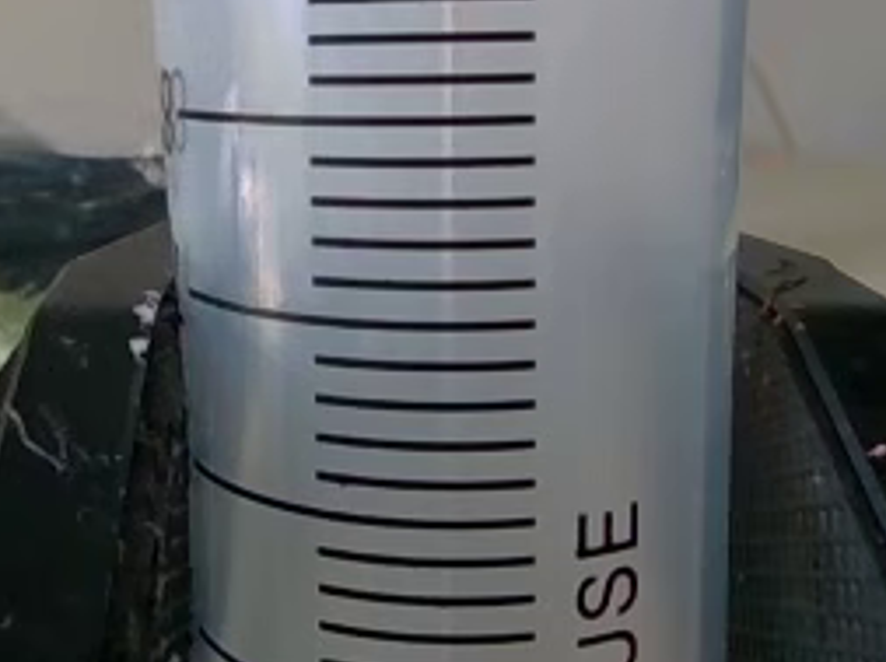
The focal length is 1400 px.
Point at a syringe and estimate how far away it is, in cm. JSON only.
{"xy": [460, 187], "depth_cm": 7.1}
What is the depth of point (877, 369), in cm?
7.3
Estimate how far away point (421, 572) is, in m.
0.075
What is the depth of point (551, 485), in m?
0.074
